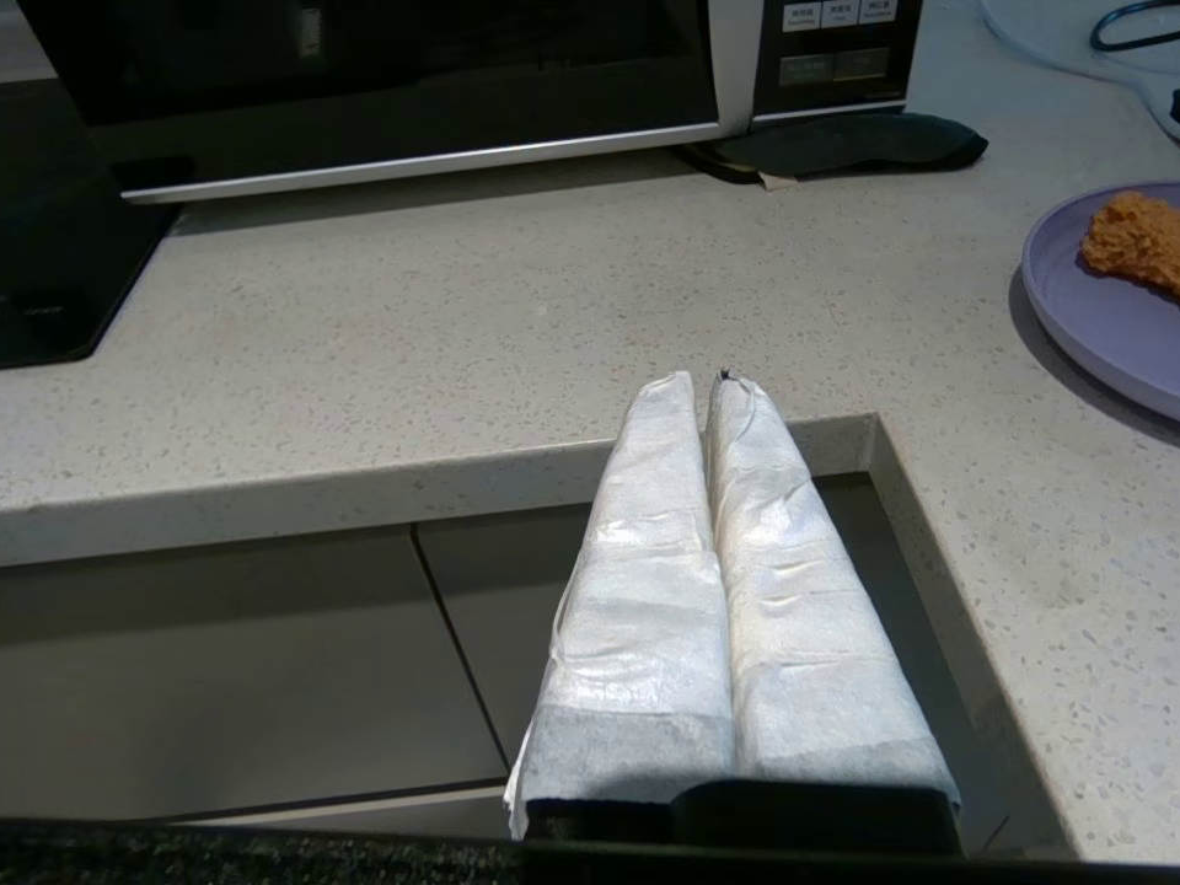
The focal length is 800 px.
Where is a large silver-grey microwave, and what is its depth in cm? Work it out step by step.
Location: (384, 86)
Edge pixels: (71, 101), (904, 101)
Size in the image = 904 − 71 = 833 px
True size ≈ 48.4 cm
Depth = focal length × true size ÷ size in the image = 800 × 48.4 ÷ 833 = 46.5 cm
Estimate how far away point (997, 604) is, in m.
0.28
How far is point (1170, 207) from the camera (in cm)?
39.1
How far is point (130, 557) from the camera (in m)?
0.38
